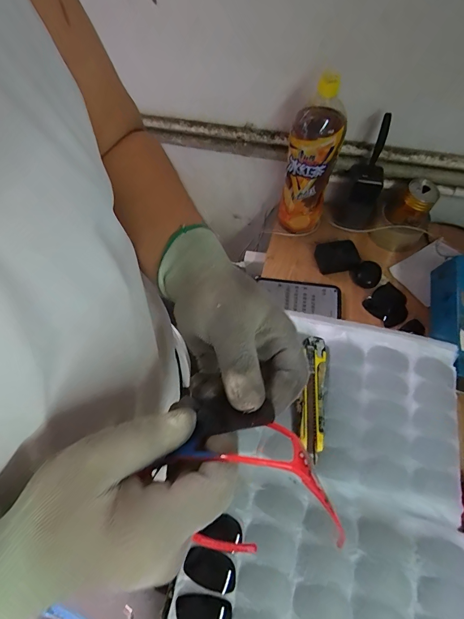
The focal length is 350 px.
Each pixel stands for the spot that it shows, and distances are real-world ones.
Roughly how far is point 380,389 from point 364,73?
0.436 meters

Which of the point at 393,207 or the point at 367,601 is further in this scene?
the point at 393,207

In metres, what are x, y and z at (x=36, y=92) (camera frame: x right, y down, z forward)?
(-0.109, -0.121, 0.193)

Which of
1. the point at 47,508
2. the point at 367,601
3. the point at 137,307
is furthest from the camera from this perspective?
the point at 367,601

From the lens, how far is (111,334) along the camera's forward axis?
0.872 feet

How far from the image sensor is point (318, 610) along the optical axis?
1.119 ft

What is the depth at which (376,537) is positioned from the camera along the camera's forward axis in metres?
0.366

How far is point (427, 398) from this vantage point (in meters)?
0.443

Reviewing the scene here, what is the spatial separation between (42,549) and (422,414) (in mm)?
428

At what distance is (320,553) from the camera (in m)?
0.361

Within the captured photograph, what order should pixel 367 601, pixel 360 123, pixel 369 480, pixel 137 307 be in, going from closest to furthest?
pixel 137 307
pixel 367 601
pixel 369 480
pixel 360 123

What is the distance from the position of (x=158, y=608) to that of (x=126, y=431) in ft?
3.949

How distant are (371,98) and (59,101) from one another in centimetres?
47.2

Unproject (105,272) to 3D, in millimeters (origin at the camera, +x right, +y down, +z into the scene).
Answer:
(-92, -27, 252)

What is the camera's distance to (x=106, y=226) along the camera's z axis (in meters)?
0.244

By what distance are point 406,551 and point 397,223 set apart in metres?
0.523

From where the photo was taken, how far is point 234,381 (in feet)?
0.690

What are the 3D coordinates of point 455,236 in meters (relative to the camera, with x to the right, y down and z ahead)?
(0.478, -0.156, 0.740)

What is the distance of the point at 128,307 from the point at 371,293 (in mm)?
510

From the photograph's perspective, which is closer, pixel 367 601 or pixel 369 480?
pixel 367 601

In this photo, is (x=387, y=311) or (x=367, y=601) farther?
(x=387, y=311)

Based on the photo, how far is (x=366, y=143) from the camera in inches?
24.94

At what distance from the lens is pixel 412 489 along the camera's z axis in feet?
1.314
